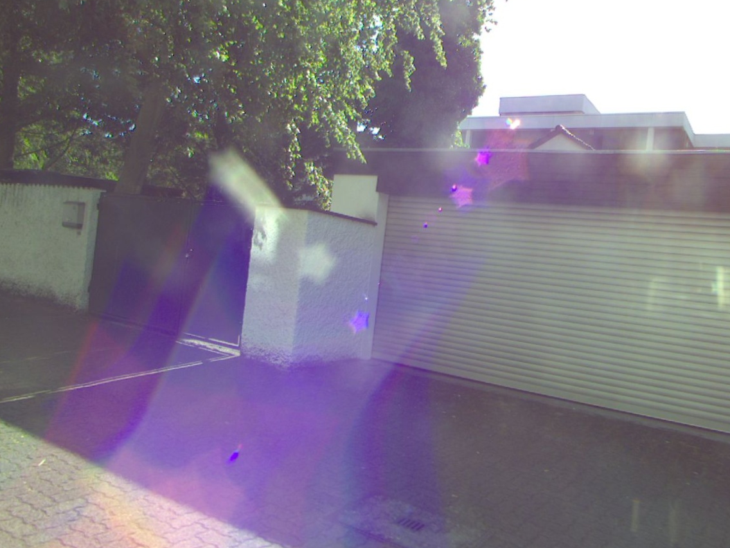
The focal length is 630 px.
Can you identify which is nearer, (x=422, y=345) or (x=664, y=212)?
(x=664, y=212)

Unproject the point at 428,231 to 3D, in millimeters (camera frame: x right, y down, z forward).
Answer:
(865, -551, 8466)

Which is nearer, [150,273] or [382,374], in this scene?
[382,374]

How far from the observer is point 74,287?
383 inches

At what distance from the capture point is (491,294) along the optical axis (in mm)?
7893

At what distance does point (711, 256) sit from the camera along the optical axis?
6.61 meters

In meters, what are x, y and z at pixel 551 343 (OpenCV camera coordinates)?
(2.23, 0.79, 7.47)

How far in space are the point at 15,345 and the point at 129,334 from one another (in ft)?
5.01

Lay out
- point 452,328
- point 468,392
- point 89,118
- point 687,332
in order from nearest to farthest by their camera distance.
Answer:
point 687,332
point 468,392
point 452,328
point 89,118

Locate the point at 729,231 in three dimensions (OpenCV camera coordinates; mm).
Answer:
(3836, -435, 6523)

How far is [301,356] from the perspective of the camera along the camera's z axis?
7477 mm

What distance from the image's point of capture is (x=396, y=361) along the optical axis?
861 centimetres

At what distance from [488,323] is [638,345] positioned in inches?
70.3

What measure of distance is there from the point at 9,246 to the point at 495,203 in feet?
26.6

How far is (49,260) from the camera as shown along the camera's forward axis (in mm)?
10095

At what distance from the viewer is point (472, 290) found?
8067 millimetres

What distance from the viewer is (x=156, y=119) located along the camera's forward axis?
986 centimetres

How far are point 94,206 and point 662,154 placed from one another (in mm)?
7820

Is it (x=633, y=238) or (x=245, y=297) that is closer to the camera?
(x=633, y=238)

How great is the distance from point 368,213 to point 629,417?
4092 mm

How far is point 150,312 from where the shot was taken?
8.88 meters

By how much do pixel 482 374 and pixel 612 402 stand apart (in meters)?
1.59

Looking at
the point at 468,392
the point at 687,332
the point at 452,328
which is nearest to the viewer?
the point at 687,332
